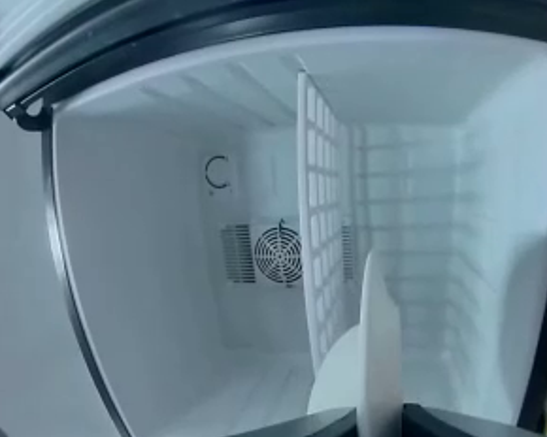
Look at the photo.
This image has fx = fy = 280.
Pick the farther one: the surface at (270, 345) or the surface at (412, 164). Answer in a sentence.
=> Of the surface at (270, 345) and the surface at (412, 164), the more remote from the camera is the surface at (270, 345).
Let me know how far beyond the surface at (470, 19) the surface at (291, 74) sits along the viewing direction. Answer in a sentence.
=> The extra depth of the surface at (291, 74) over the surface at (470, 19) is 0.090 meters.
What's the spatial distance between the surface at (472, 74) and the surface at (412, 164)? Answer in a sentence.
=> Between the surface at (472, 74) and the surface at (412, 164), the distance is 0.177 meters.
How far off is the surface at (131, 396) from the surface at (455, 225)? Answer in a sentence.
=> Between the surface at (455, 225) and the surface at (131, 396), the distance is 0.452 meters.
